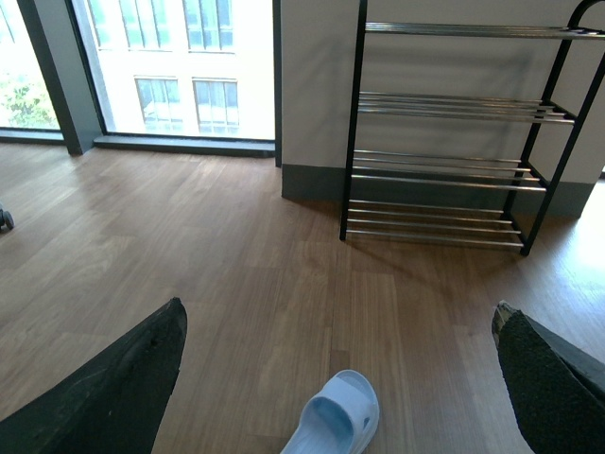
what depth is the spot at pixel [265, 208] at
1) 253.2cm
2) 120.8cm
2) 120.8cm
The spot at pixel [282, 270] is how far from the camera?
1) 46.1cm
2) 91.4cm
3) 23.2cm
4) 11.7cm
2) 91.4cm
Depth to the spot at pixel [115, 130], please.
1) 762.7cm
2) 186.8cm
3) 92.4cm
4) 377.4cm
2) 186.8cm
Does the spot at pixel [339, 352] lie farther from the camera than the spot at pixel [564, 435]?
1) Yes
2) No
1) Yes
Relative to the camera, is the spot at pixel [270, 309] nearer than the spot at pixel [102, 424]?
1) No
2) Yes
1) No
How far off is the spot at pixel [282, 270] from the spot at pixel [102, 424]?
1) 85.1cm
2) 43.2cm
1) 85.1cm
